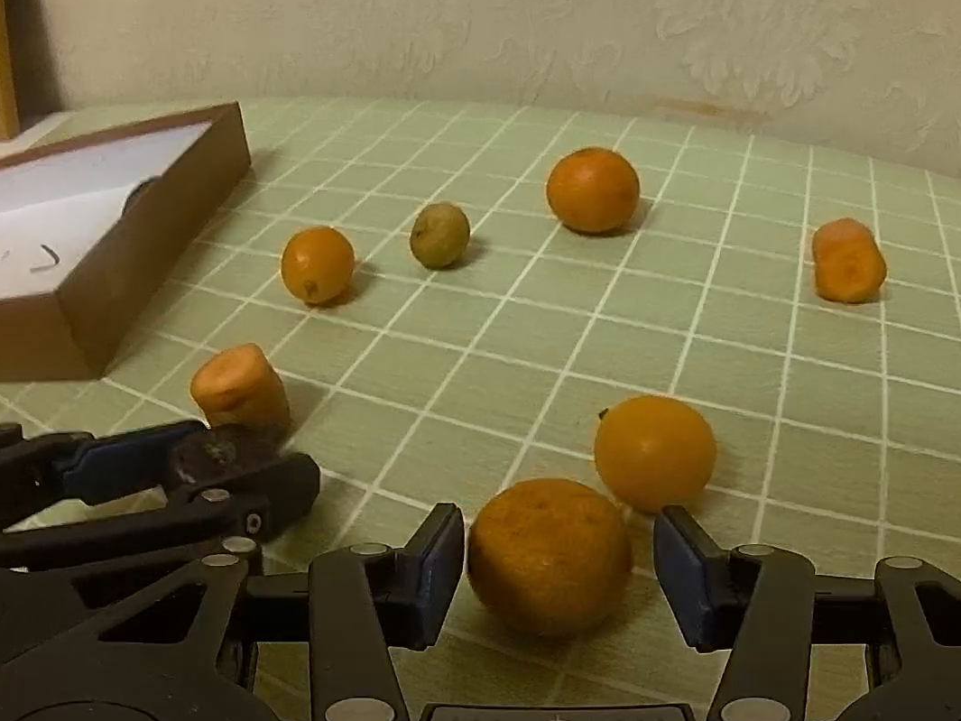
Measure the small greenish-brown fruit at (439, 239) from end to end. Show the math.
Real span ~ 2.9 cm
Opposite edges: (439, 202), (439, 268)
Span in pixels = 268 - 202 = 66 px
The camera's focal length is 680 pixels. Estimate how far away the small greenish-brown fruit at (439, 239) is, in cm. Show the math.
Depth = focal length * real span / span in pixels = 680 * 2.9 / 66 = 29.9 cm
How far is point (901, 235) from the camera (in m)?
0.311
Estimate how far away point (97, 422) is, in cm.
22.3
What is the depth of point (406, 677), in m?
0.154
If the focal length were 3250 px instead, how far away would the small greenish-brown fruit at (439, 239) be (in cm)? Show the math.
Depth = focal length * real span / span in pixels = 3250 * 2.9 / 66 = 142.8 cm
